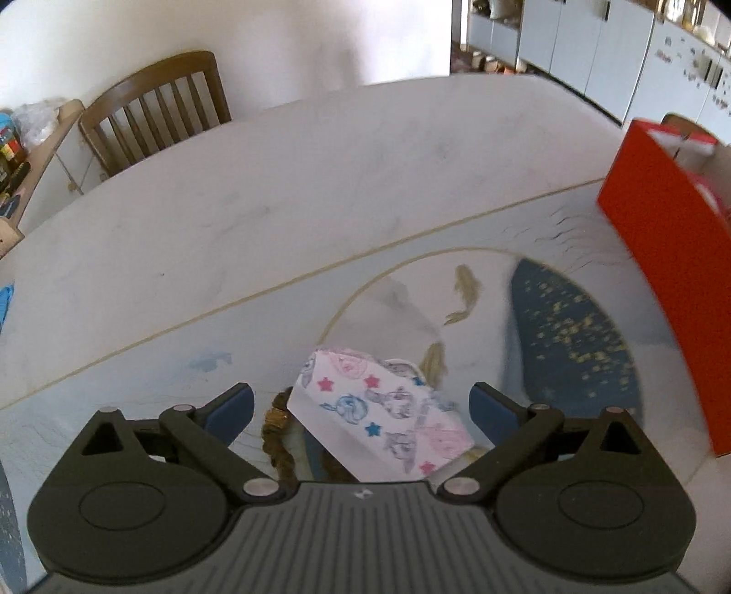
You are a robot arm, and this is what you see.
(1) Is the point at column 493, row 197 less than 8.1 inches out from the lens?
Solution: No
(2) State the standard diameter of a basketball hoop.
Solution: A standard basketball hoop is 18 inches (about 46 cm) in diameter.
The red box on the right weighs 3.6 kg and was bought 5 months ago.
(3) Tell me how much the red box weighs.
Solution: 3.6 kg
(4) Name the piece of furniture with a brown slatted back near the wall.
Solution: It is a chair.
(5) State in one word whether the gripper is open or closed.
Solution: Open
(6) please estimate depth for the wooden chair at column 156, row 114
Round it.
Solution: 31 inches
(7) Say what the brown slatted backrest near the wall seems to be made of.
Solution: Wood
